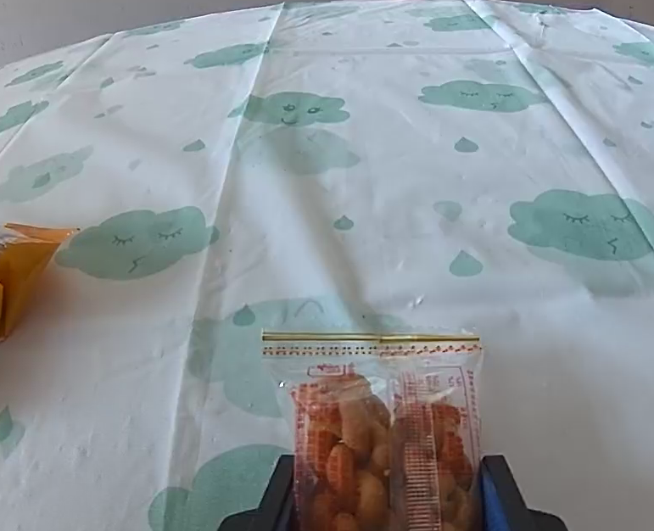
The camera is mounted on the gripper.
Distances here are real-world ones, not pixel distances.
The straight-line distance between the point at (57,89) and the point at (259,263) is 308 millimeters.
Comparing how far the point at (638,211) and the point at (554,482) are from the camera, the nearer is the point at (554,482).
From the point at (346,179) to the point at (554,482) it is 149 millimeters.
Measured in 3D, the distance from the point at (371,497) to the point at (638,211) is 172 millimeters.
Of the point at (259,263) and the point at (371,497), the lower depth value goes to the point at (371,497).
